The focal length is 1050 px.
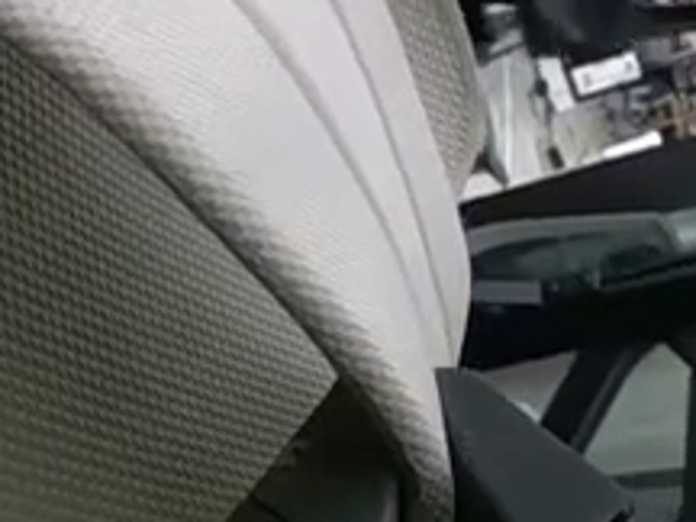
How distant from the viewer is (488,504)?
0.08 m

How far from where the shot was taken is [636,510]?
7.4 cm

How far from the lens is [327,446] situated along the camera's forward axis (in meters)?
0.09

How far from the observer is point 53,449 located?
13.8 cm

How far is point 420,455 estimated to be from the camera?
0.274 feet
